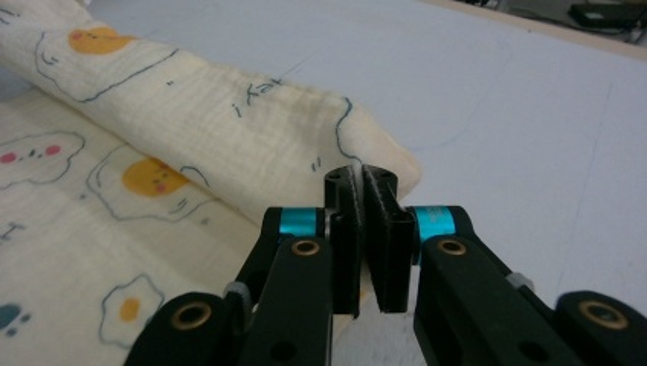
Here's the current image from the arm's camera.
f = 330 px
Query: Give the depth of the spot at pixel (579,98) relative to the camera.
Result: 23.4 centimetres.
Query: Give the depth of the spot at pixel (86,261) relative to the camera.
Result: 15.6 centimetres.
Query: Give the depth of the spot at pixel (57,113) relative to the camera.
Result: 22.8 centimetres.
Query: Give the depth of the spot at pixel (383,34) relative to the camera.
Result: 29.5 centimetres.
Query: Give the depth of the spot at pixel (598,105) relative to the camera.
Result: 22.8 centimetres.
